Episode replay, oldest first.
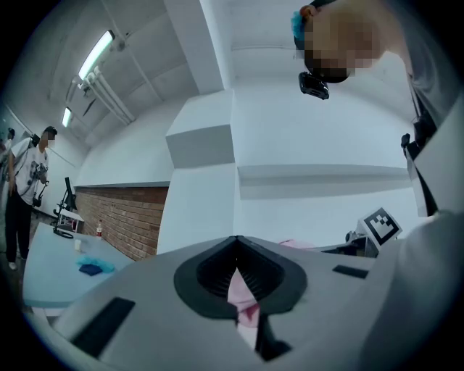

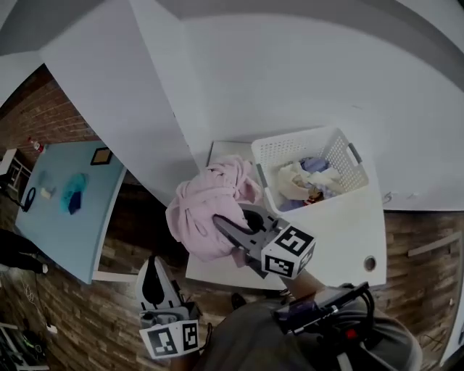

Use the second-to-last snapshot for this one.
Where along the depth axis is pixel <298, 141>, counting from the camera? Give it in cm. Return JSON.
{"estimate_cm": 60.8}
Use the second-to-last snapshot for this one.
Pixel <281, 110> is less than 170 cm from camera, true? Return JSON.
{"estimate": true}
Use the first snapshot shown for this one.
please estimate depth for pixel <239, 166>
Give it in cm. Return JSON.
{"estimate_cm": 60.4}
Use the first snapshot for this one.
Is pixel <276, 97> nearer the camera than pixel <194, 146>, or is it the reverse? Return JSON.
{"estimate": "pixel <194, 146>"}
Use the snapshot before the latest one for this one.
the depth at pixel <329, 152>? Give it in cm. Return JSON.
{"estimate_cm": 54.1}
